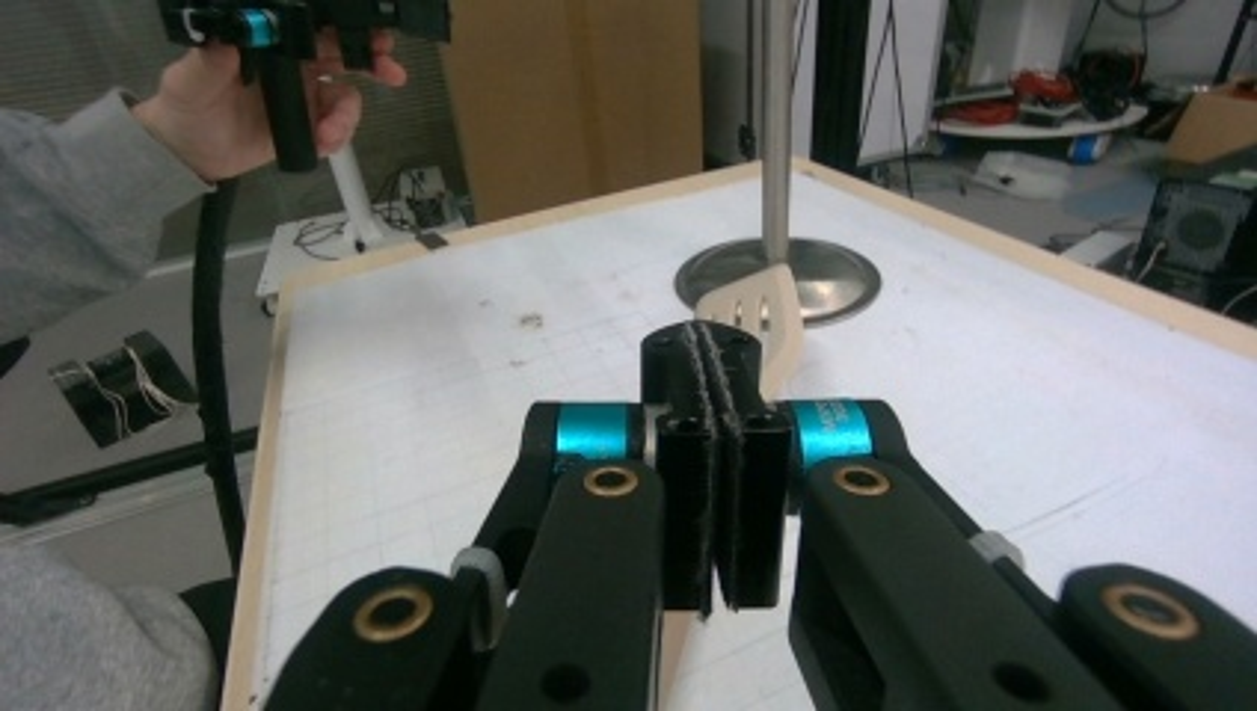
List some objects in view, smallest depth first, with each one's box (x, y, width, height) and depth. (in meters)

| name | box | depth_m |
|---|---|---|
| metal utensil stand | [673, 0, 207, 326] | 0.450 |
| cardboard box | [442, 0, 261, 222] | 1.817 |
| cardboard box | [1165, 80, 92, 83] | 2.013 |

